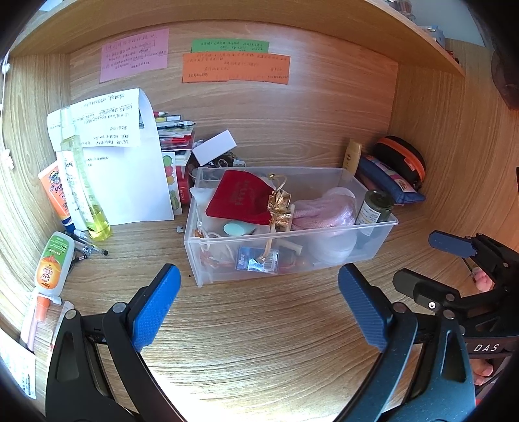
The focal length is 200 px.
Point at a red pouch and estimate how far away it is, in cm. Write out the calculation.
Position in the image: (240, 198)
Edge pixels: (215, 191), (269, 200)
Apparent size = sqrt((269 - 215)^2 + (200 - 191)^2) = 55 px
True size: about 6.1 cm
Depth = focal length * true size / apparent size = 200 * 6.1 / 55 = 22.2 cm
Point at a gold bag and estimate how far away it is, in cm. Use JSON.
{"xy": [279, 208], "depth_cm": 22.0}
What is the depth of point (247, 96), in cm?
34.6
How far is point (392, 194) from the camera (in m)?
0.34
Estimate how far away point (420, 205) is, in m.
0.38
